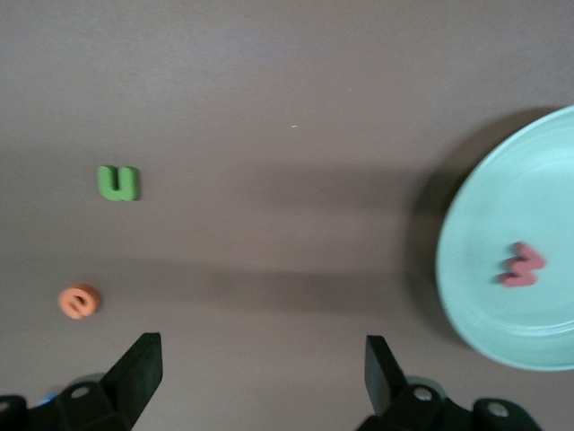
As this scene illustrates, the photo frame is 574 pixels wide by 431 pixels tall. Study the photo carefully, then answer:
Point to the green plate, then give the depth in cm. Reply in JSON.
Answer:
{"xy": [502, 206], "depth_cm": 25.0}

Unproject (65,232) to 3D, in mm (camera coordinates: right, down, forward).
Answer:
(-167, 11, 257)

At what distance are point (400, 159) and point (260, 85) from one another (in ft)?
0.357

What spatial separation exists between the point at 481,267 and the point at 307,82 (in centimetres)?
18.8

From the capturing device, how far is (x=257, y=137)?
0.239 m

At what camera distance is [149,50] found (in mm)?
223

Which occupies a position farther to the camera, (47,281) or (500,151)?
(47,281)

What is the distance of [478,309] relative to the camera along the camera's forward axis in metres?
0.269

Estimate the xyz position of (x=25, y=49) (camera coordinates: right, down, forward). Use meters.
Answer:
(-0.170, -0.107, 0.222)

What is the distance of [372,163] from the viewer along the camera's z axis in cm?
24.5

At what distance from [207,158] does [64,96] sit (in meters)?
0.102

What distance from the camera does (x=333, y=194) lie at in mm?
251

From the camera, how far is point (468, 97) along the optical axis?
0.765 feet

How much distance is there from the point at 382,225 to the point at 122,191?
0.617 ft

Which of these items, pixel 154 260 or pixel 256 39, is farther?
pixel 154 260

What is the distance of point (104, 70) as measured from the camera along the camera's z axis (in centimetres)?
22.6

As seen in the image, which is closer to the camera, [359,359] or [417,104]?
[417,104]

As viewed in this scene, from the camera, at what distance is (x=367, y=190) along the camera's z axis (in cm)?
25.0
